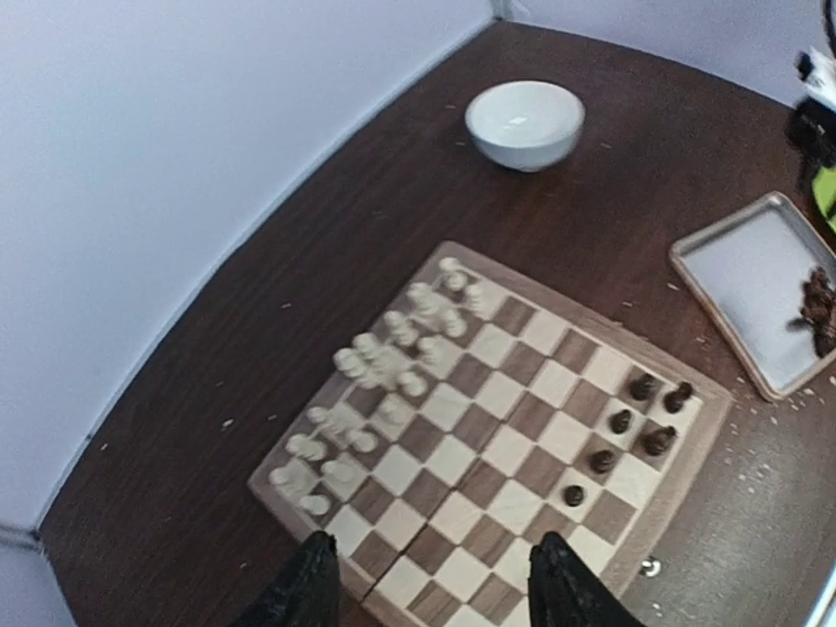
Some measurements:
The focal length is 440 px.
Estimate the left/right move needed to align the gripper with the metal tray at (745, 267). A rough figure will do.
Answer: 29 centimetres right.
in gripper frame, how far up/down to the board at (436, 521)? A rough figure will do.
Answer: It's 16 centimetres down.
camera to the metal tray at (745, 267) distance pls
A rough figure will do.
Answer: Depth: 34 centimetres.
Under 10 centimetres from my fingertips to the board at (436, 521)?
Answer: no
